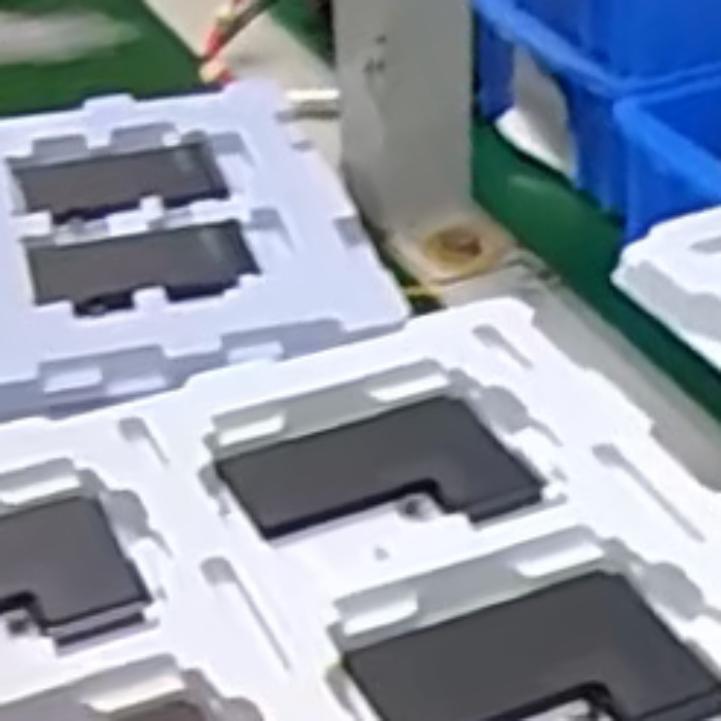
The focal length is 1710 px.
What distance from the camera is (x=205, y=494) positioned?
485 mm

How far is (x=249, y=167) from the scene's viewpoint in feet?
2.300

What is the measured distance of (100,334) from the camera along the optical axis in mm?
579

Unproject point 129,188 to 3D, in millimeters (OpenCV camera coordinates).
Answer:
(-89, -67, 660)

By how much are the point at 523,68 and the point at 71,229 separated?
202mm

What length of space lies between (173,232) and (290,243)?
1.80 inches

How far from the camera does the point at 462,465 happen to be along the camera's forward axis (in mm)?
504

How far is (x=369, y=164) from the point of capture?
681mm

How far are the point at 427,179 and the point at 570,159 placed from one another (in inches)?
2.72

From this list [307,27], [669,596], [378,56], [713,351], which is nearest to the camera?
[669,596]

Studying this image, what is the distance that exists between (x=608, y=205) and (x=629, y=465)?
21.5 centimetres

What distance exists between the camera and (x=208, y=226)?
654mm

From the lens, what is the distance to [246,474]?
50.3 centimetres

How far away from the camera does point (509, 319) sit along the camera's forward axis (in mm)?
554

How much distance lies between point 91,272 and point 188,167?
4.07 inches

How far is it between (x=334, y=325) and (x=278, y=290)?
0.146ft

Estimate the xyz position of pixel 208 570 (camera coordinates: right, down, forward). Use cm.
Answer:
(-4.0, 5.6, 45.4)

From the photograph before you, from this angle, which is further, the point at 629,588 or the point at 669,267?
the point at 669,267

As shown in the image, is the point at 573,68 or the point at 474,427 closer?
the point at 474,427

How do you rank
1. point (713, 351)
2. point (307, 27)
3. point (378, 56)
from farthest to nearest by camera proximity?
point (307, 27) → point (378, 56) → point (713, 351)

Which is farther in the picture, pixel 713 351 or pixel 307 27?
pixel 307 27

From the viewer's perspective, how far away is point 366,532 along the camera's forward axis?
1.565ft

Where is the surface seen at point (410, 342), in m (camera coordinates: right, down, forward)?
(0.016, -0.006, 0.547)
